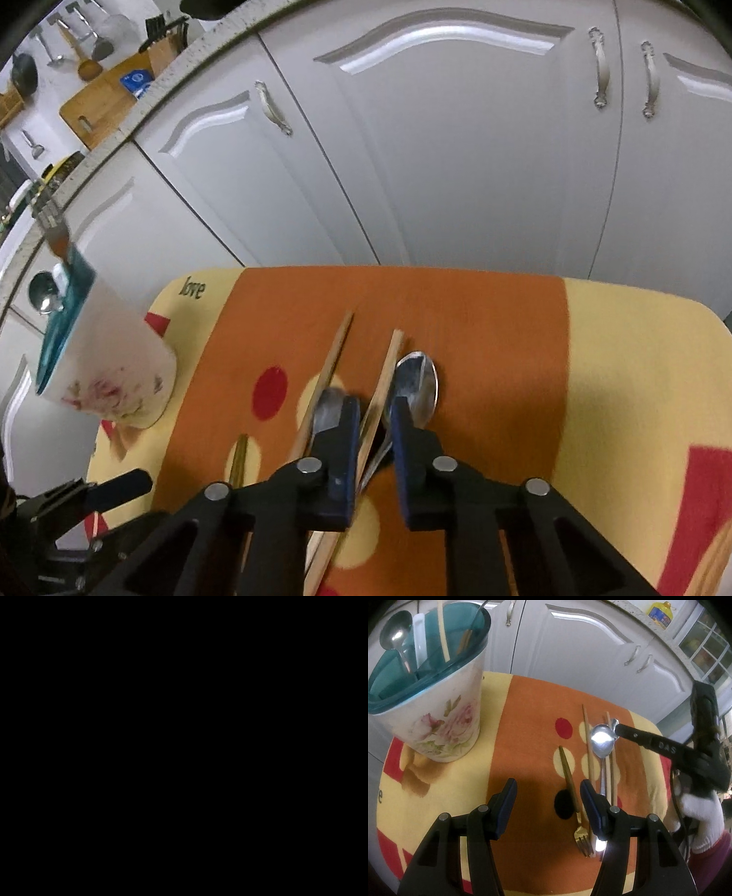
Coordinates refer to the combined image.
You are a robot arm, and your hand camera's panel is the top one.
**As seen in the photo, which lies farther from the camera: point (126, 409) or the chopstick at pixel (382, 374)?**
point (126, 409)

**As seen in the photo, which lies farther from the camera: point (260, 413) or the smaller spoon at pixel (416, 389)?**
point (260, 413)

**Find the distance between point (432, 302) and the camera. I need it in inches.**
about 7 in

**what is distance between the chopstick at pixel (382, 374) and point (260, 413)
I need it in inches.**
about 4 in

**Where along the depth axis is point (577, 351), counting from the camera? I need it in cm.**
about 13 cm

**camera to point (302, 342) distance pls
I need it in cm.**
about 20 cm

